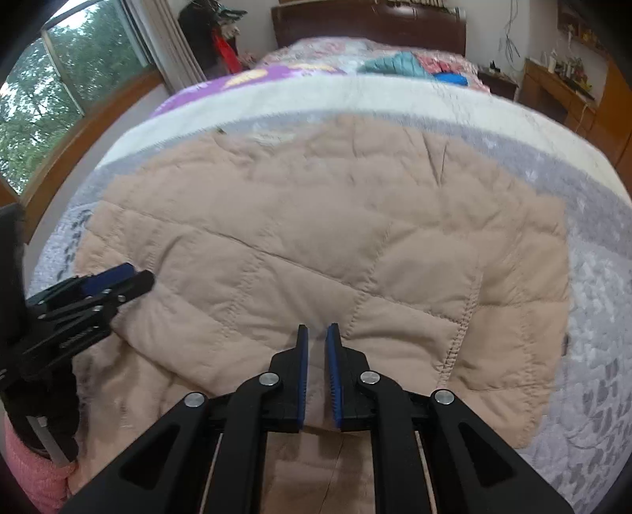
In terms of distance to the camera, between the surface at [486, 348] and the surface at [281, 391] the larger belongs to the surface at [486, 348].
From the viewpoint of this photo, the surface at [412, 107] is 11.1 in away.
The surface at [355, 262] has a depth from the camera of 5.5 in.
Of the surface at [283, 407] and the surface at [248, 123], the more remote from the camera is the surface at [248, 123].
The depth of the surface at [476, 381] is 4.2 in.
